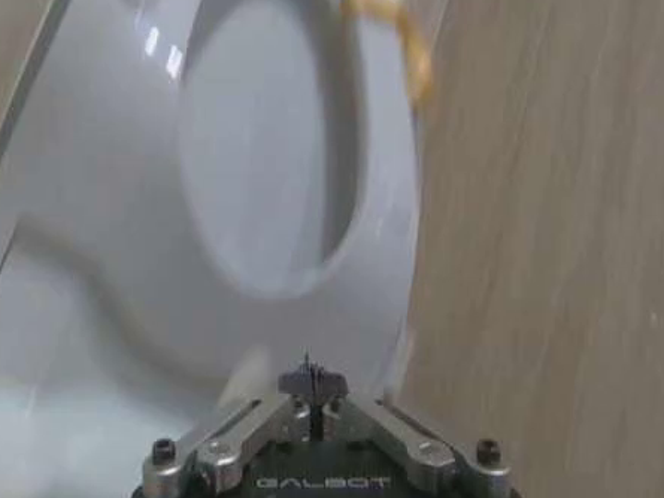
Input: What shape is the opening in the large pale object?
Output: An elongated oval
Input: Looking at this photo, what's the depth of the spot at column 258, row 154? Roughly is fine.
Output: 19in.
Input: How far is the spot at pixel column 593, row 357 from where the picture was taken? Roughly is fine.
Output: 26in.
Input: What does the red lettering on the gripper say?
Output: The lettering is grey; it says GALBOT
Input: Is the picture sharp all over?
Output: No, much of it is blurry, including the yellowish thing near the top.
